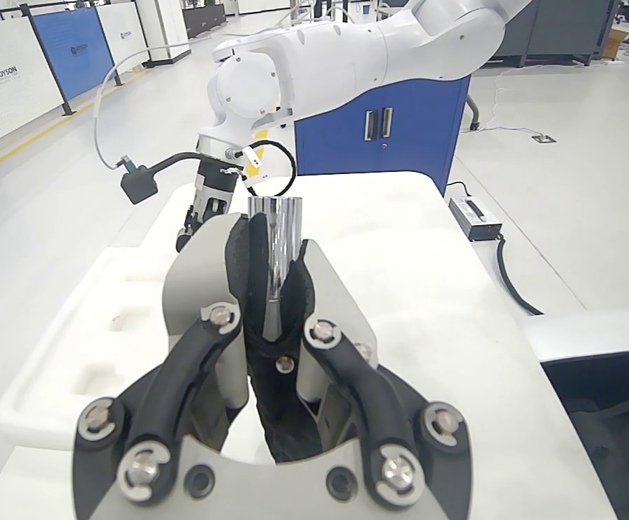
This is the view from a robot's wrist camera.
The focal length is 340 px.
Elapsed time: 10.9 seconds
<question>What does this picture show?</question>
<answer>A robotic gripper holds a shiny silver object over a white table, with a white robot arm and a blue cabinet beyond it.</answer>
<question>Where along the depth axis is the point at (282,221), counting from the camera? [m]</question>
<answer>About 0.11 metres from the camera.</answer>
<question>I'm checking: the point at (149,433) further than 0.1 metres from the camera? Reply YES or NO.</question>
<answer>NO</answer>
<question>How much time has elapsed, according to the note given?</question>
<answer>The elapsed time is 10.9 seconds.</answer>
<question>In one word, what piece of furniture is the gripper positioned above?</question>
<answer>Table</answer>
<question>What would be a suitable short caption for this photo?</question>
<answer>Gripper holding a shiny metal object</answer>
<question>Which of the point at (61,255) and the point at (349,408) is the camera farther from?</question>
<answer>The point at (61,255), I'd say.</answer>
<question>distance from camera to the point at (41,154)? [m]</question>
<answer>About 2.69 metres.</answer>
